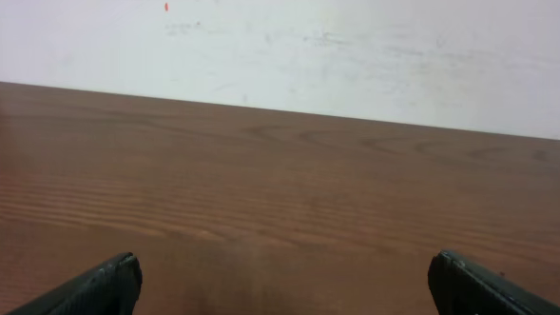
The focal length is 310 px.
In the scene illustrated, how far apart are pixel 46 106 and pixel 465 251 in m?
0.664

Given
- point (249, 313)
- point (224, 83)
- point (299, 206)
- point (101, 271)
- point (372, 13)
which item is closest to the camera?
point (101, 271)

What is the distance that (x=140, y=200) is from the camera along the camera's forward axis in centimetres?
35.5

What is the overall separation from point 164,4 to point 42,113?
10.58 inches

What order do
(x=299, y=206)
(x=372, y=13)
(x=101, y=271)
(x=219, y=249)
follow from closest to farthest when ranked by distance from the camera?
(x=101, y=271), (x=219, y=249), (x=299, y=206), (x=372, y=13)

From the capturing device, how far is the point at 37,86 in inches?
23.49

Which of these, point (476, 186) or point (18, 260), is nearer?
point (18, 260)

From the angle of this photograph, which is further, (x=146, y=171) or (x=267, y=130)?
(x=267, y=130)

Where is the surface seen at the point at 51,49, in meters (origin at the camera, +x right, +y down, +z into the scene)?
(-0.411, -0.196, 0.561)

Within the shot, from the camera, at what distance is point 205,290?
266 mm

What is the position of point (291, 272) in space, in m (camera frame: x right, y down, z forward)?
(0.011, 0.108, 0.290)

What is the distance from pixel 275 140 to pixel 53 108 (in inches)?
15.00

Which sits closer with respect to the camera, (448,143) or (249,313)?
(249,313)

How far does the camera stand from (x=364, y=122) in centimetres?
60.3

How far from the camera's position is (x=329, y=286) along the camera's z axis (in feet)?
0.921

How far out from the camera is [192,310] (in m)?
0.250

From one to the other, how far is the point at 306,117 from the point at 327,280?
1.198 feet

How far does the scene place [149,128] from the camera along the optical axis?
49.6 cm

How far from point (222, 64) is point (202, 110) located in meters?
0.093

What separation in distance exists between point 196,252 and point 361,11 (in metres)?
0.454

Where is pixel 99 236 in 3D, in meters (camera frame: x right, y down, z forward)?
(-0.177, 0.077, 0.304)

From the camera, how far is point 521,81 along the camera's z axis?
0.567 meters

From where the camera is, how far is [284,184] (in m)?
0.407
